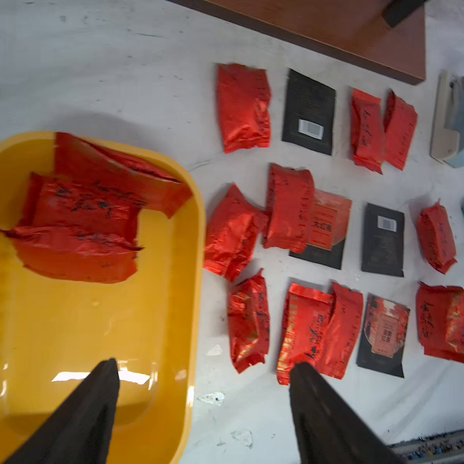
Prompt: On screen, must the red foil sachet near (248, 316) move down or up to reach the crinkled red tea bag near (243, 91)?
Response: up

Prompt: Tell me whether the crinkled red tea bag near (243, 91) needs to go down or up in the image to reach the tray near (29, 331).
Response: down

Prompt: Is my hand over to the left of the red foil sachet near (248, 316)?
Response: yes

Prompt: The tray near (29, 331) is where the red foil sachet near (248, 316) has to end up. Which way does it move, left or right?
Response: left

